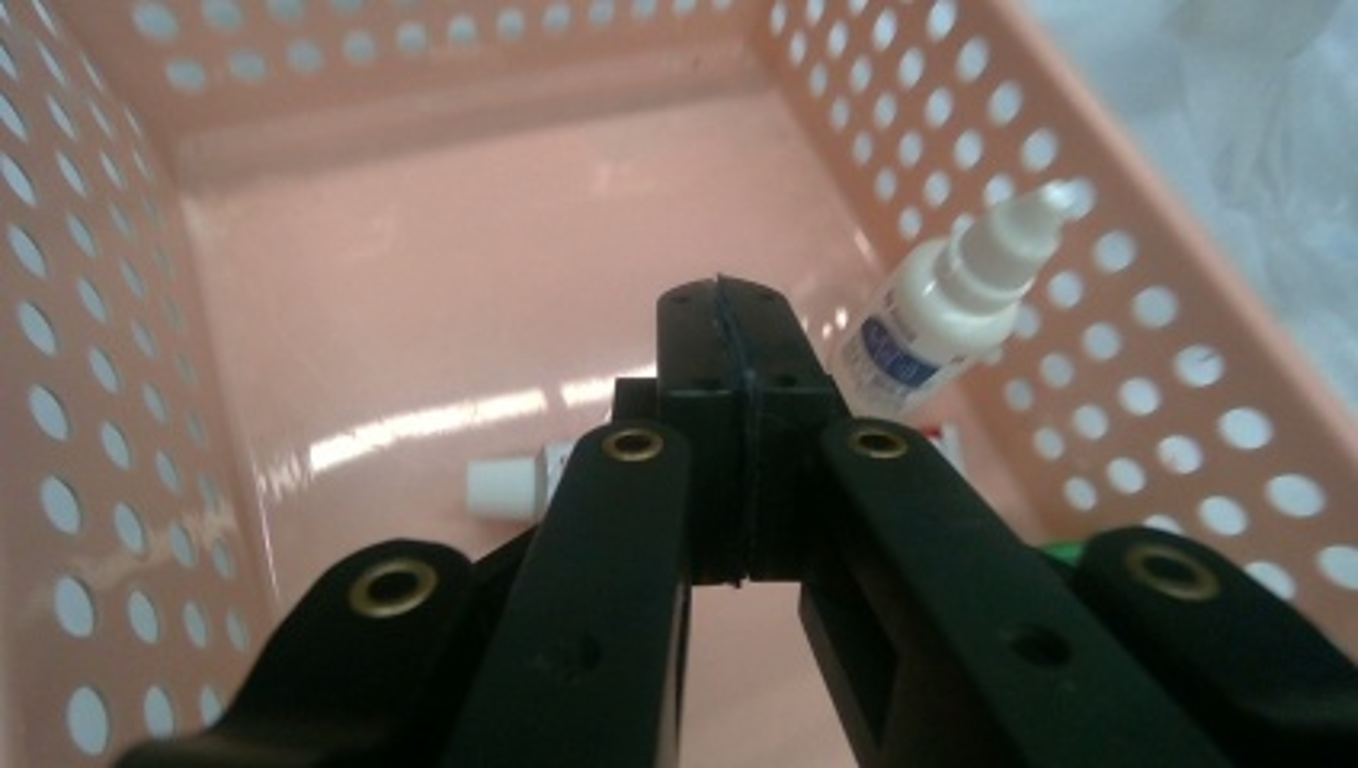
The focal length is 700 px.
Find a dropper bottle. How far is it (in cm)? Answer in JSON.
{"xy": [943, 315], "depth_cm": 15.9}
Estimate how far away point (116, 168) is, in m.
0.16
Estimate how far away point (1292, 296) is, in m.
0.25
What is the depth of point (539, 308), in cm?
20.1
